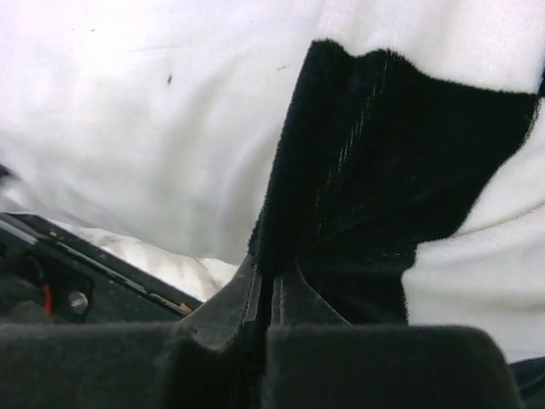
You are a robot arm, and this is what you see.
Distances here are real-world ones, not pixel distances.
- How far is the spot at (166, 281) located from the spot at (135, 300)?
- 56 mm
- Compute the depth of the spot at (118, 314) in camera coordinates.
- 499 mm
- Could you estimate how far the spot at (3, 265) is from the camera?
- 495 mm
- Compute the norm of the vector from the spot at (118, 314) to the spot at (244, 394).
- 492 mm
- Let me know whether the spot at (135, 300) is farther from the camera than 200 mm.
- yes
